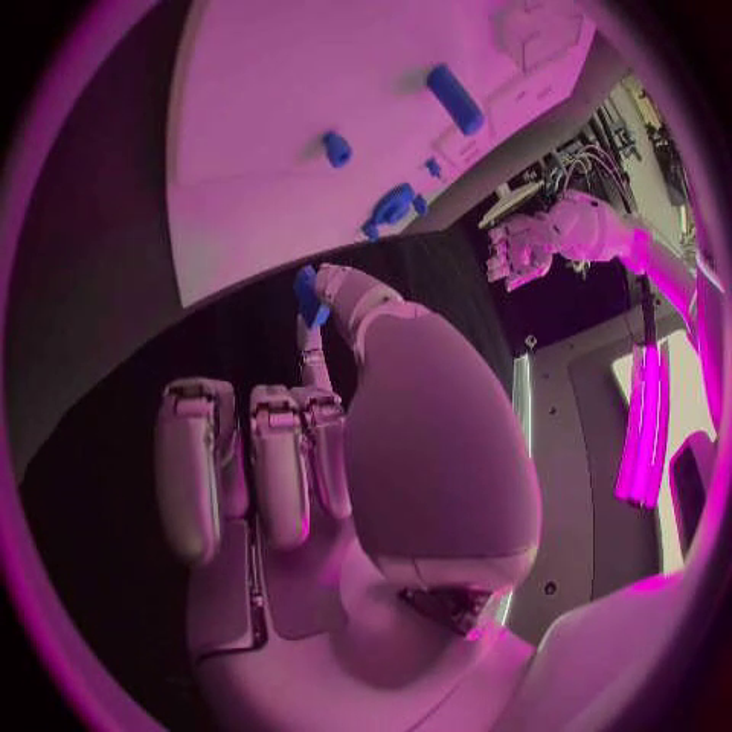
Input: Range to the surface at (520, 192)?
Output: 993 millimetres
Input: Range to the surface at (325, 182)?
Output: 136 millimetres
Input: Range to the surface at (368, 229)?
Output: 254 millimetres
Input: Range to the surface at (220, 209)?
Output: 92 millimetres
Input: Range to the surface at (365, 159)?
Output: 135 millimetres
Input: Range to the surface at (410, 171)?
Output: 190 millimetres
